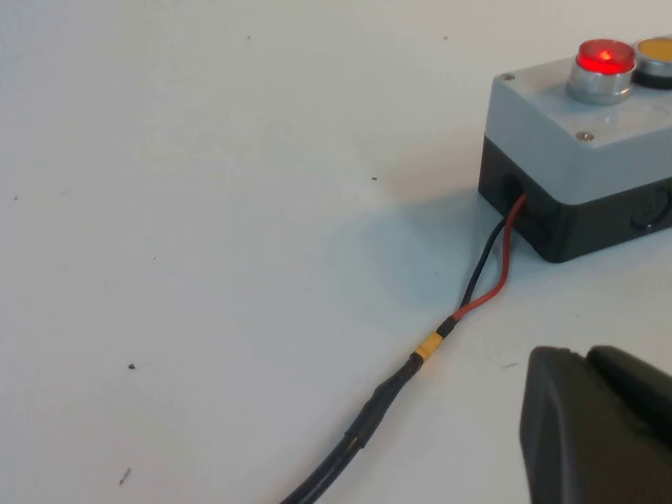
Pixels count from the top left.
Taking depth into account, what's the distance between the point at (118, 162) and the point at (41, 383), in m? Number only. 0.170
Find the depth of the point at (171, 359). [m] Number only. 0.281
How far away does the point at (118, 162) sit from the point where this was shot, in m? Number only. 0.402
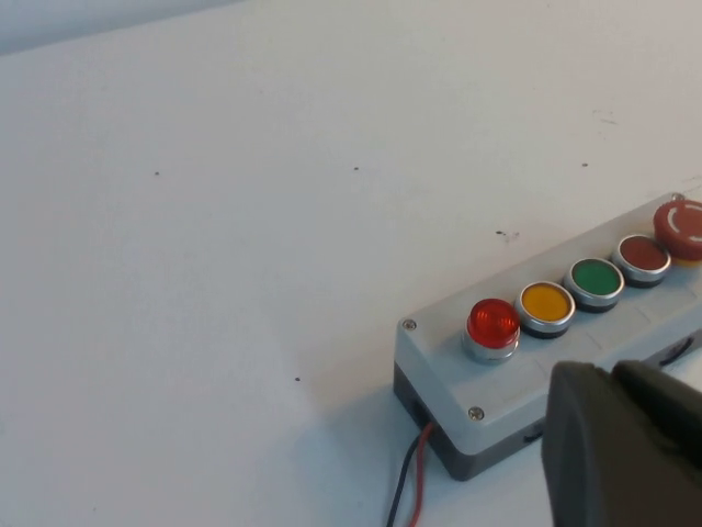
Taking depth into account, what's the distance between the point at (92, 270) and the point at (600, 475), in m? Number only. 0.443
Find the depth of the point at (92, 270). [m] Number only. 0.470
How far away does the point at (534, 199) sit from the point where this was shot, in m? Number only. 0.498
